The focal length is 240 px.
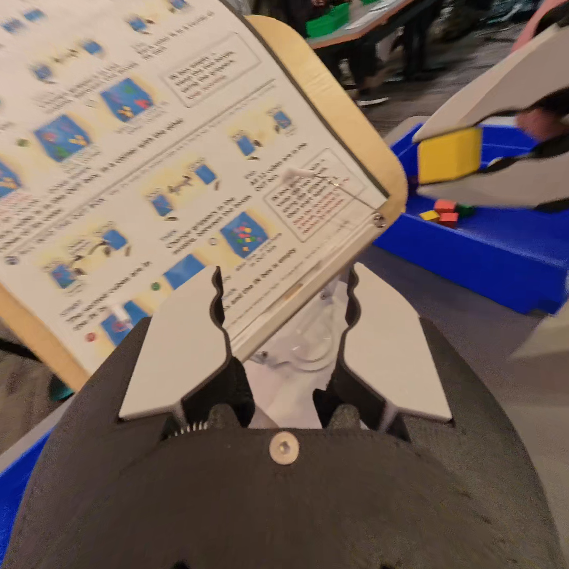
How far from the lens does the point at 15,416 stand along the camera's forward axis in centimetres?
154.5

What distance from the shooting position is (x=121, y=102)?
193 mm

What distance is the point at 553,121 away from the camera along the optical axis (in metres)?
0.141

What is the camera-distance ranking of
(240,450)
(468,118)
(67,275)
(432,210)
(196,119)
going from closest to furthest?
1. (240,450)
2. (468,118)
3. (67,275)
4. (196,119)
5. (432,210)

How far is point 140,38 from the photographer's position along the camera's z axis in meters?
0.205

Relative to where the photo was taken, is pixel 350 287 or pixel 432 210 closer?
pixel 350 287

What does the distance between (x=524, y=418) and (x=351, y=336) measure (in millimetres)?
281

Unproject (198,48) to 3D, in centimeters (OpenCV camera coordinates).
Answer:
(-7.5, -20.6, 20.8)

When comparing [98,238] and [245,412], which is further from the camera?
[245,412]

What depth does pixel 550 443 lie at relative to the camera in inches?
8.48

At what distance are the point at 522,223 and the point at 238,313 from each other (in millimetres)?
431

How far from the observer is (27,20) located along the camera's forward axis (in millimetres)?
209

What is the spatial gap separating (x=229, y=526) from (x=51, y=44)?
1.123 feet

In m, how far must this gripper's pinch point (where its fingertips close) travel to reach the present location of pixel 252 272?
0.063

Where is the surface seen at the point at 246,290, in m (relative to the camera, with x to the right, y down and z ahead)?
(-0.031, 0.005, 0.197)

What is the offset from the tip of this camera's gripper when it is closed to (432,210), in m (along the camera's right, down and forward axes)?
(0.243, -0.111, 0.251)

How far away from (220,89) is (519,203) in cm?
23.4

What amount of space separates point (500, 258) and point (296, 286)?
215 millimetres

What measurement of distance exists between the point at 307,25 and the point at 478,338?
271.5 centimetres

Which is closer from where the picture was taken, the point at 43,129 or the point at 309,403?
the point at 43,129

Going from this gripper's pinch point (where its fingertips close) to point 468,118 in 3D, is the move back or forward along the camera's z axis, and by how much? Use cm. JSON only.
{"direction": "back", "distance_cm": 2.9}

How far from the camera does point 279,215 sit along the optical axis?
20.9 centimetres

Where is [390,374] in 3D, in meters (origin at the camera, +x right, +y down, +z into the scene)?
(0.030, 0.025, 0.068)

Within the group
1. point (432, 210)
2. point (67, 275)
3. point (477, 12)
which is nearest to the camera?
point (67, 275)

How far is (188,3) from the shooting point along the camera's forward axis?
0.217m

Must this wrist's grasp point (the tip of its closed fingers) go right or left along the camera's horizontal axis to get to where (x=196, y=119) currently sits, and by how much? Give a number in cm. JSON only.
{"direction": "left", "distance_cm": 7.5}

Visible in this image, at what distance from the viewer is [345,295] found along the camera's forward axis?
1.245 ft
